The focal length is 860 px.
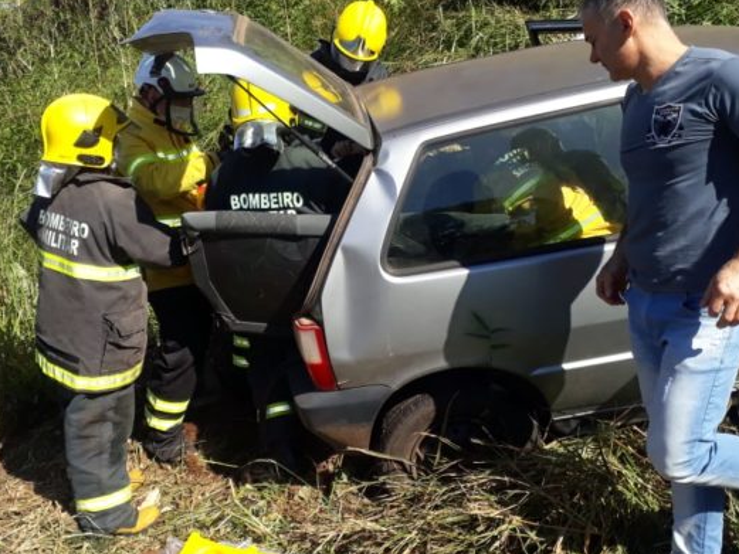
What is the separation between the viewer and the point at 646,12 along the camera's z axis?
2.24 meters

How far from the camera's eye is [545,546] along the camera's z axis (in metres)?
2.92

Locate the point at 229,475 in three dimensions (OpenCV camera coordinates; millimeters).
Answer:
(-621, 878, 3784)

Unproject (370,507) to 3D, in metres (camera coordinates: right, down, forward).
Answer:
(0.00, 0.87, 3.26)

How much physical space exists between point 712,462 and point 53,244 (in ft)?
7.87

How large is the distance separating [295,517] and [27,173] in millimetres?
3373

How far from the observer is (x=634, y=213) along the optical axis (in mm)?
2436

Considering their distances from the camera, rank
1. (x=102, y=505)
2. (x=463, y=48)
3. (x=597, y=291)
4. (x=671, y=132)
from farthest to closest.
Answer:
(x=463, y=48)
(x=102, y=505)
(x=597, y=291)
(x=671, y=132)

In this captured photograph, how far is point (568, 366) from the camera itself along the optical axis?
10.2ft

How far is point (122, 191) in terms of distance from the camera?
10.7ft

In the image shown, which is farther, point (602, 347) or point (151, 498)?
point (151, 498)

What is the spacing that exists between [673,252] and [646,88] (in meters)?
0.44

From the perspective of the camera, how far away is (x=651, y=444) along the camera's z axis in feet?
8.31

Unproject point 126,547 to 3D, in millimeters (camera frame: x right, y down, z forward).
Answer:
(-975, 1090, 3420)

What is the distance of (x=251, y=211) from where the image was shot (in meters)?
3.10

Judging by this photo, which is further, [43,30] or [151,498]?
[43,30]

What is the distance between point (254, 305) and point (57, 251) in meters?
0.81

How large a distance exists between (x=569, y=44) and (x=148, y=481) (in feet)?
8.73

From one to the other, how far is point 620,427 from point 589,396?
0.15 metres

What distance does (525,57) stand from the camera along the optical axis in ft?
11.7

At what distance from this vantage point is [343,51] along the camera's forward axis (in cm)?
519

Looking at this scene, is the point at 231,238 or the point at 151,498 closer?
the point at 231,238

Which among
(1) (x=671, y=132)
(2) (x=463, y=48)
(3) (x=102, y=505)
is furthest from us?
(2) (x=463, y=48)
